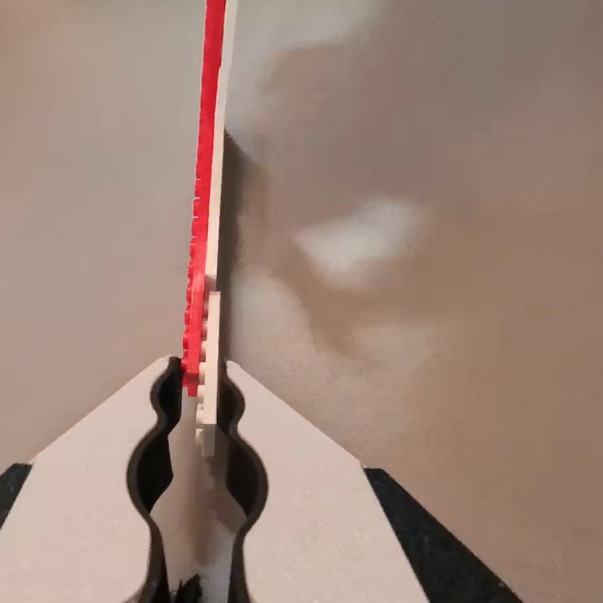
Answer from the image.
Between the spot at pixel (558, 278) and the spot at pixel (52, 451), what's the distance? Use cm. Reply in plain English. My estimate is 14.2 centimeters.
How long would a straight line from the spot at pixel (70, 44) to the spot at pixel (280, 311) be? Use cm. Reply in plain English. About 17.8 centimeters.
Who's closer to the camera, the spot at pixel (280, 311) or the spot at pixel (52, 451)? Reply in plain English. Going with the spot at pixel (52, 451).
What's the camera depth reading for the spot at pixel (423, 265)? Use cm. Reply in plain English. Looks like 17.4 centimeters.
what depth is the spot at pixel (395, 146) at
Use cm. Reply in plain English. It's roughly 19.8 centimeters from the lens.
